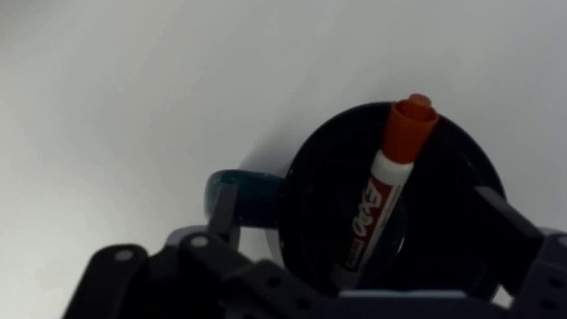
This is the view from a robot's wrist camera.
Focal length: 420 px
> For the point at (x=386, y=306) and the red-orange-capped marker at (x=386, y=174), which is farther from the camera? Tell me briefly.
Probably the red-orange-capped marker at (x=386, y=174).
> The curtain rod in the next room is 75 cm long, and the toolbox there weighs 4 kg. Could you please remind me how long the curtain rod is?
The curtain rod is 75 cm long.
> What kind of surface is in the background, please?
A plain white surface.
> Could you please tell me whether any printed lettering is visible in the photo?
Yes, there is printed lettering visible in the photo.
> how far the point at (x=363, y=69) from the red-orange-capped marker at (x=386, y=174)
Use cm. Roughly is fine. Tell me briefly.
Straight line: 12 centimetres.
> Where along the depth axis is the point at (x=151, y=197), counting from the camera? Use cm. Roughly is fine. Tell me briefly.
Somewhere near 25 centimetres.
> Which is nearer to the camera, would you say: the point at (x=555, y=243) or the point at (x=363, y=69)? Answer in a sentence.
The point at (x=555, y=243) is nearer.
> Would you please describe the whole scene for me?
A dark mug with a blue-green handle is seen from above, with a white EXPO marker with a red-orange cap standing at an angle inside it. Black gripper fingers are visible at the lower edges of the photo, on either side of the mug.
